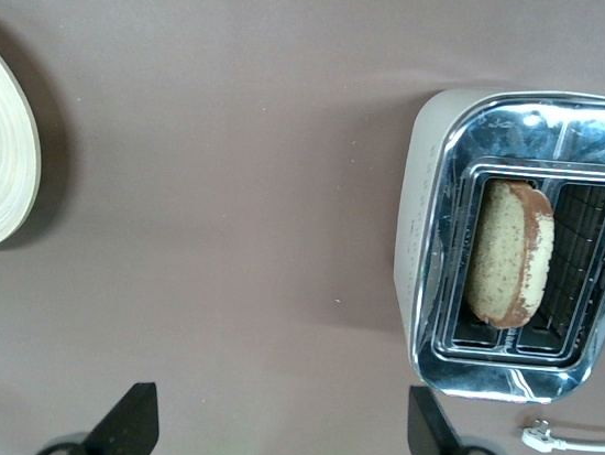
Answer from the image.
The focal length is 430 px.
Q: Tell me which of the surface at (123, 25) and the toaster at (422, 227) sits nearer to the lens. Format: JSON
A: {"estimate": "toaster at (422, 227)"}
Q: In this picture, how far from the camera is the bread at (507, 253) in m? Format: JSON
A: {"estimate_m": 0.288}
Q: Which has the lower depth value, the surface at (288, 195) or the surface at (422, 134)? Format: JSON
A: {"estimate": "surface at (422, 134)"}
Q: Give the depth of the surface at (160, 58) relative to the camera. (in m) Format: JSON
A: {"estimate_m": 0.461}
